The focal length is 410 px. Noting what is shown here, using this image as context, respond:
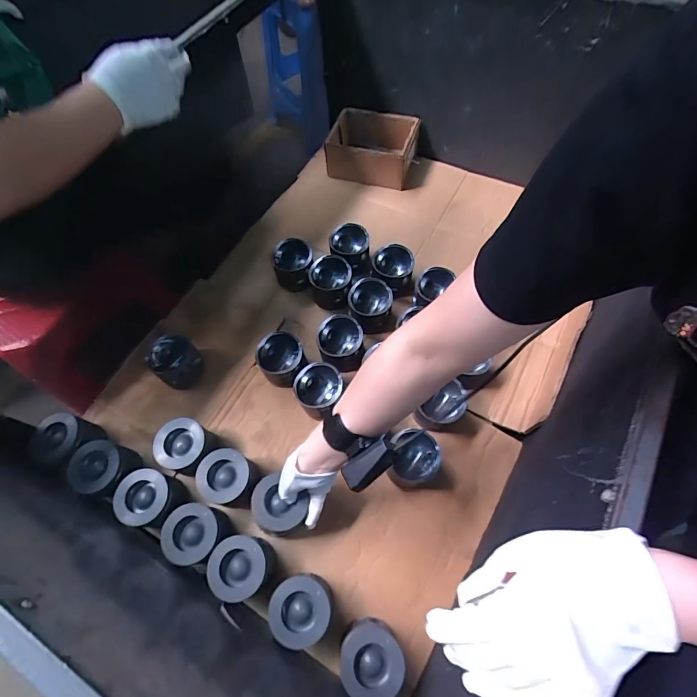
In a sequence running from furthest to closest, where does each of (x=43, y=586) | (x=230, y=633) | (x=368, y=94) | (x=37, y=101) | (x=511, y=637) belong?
(x=368, y=94) > (x=37, y=101) > (x=230, y=633) > (x=43, y=586) > (x=511, y=637)

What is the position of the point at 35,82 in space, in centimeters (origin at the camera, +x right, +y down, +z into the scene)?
(-43.9, -37.4, 57.5)

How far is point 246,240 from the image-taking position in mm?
965

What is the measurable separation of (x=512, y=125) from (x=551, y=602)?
0.964m

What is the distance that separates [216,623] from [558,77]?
98.8 centimetres

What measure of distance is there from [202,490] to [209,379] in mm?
231

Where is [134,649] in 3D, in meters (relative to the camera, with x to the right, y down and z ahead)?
(-0.180, 0.254, 0.345)

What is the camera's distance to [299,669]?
1.768 ft

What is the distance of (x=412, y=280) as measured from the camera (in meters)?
0.846

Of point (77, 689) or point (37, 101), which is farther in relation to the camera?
point (37, 101)

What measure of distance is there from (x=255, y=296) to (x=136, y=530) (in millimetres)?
476

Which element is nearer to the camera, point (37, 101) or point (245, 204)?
point (37, 101)

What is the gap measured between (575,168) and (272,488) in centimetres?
56.8

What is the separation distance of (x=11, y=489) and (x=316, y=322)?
21.27 inches

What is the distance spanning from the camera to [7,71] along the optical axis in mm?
519

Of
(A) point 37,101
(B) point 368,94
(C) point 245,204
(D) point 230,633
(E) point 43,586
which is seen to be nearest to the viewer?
(E) point 43,586

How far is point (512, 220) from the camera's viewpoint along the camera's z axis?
286 mm

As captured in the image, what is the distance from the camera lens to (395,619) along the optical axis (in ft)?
2.024

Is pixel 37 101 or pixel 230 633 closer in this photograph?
pixel 230 633

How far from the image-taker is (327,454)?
20.34 inches

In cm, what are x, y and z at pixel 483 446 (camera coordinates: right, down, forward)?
(23.7, 17.1, 71.8)

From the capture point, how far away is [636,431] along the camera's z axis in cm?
34.6

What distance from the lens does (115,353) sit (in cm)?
82.6
